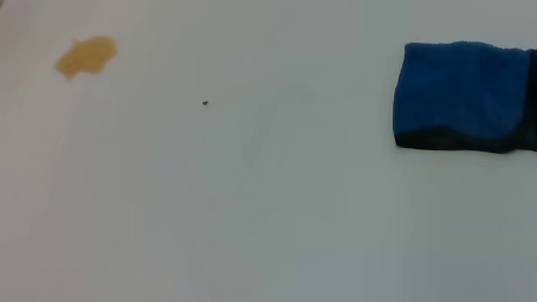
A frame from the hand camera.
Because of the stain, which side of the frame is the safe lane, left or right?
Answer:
right
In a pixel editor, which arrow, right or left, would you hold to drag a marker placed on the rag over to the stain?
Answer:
left
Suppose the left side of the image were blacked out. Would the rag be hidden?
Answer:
no
